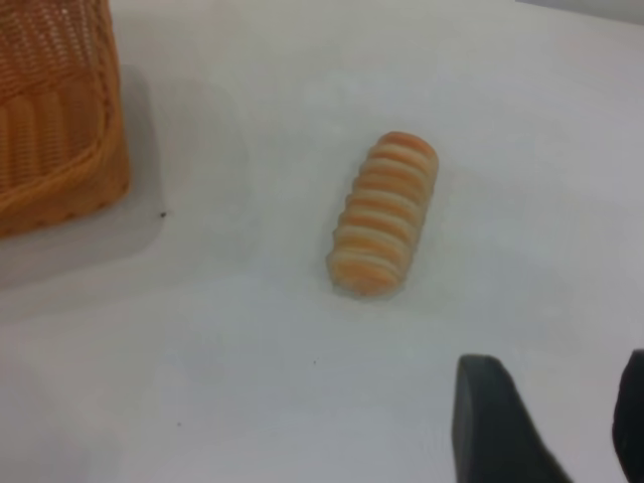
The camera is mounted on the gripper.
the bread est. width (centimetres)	6.3
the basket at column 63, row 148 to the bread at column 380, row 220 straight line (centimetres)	28.1
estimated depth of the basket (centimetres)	53.0
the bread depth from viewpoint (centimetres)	46.4
